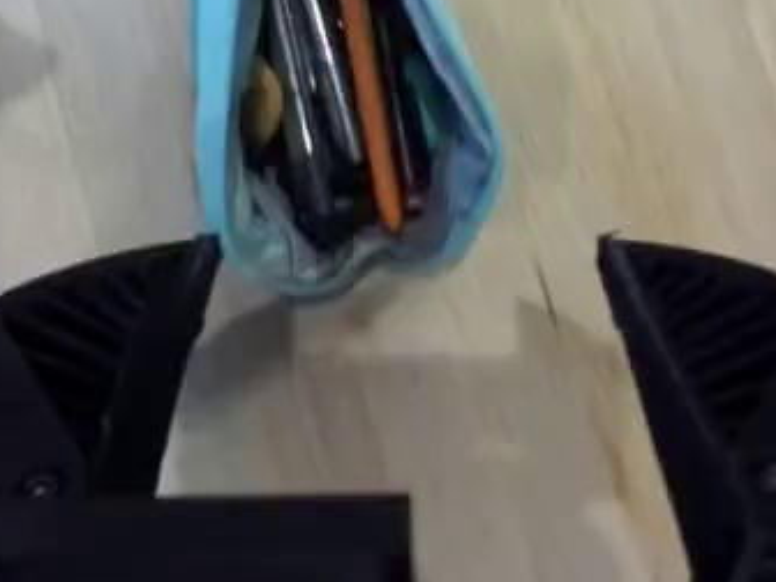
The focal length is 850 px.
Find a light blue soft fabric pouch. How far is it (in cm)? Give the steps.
Pixel: (243, 206)
Opposite edges: (193, 40), (459, 31)
Apparent size = sqrt((459 - 193)^2 + (40 - 31)^2) = 266 px
Real size: about 9.3 cm
Distance from the camera = focal length * real size / apparent size = 850 * 9.3 / 266 = 29.7 cm
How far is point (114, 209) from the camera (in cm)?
36.8
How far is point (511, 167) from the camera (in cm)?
38.6
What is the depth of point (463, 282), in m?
0.377
